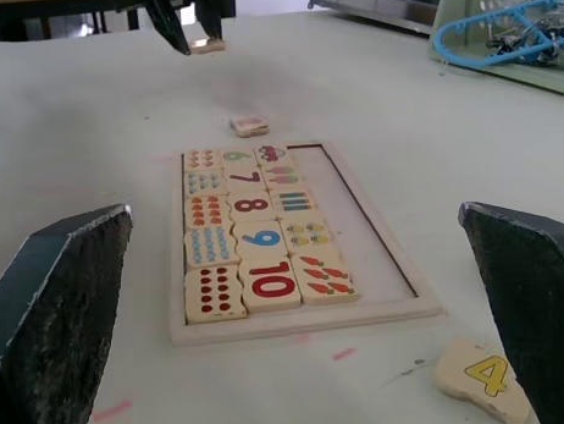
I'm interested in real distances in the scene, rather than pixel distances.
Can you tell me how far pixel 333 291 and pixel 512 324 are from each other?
0.500 feet

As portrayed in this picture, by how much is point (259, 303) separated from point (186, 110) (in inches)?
11.05

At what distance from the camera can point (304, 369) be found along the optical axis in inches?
8.06

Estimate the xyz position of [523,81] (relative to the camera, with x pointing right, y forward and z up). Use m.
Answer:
(0.253, 0.513, 0.138)

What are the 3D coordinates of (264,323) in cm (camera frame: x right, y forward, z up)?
(-0.9, 22.4, -5.1)

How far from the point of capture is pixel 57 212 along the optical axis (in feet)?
1.001

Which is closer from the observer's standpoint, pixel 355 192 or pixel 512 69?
pixel 355 192

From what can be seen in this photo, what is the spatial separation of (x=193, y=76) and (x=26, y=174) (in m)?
0.255

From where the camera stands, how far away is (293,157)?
37.0cm

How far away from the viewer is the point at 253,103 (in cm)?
47.3

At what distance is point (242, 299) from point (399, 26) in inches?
24.35

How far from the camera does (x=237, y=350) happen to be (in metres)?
0.213

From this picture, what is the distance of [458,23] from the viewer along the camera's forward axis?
0.558 metres

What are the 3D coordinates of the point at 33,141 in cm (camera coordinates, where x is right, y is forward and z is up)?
(-21.6, 40.0, 6.1)

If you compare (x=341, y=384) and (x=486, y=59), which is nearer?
(x=341, y=384)

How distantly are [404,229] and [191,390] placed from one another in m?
0.158

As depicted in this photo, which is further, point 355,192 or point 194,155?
point 194,155

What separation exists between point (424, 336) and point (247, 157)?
7.61 inches

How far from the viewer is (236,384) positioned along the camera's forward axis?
0.197 m

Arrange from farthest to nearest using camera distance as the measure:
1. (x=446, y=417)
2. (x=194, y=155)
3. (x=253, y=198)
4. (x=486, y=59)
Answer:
1. (x=486, y=59)
2. (x=194, y=155)
3. (x=253, y=198)
4. (x=446, y=417)

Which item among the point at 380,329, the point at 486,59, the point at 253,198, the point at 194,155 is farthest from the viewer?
the point at 486,59

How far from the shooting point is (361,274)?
0.255 metres

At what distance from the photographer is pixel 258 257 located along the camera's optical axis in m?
0.260
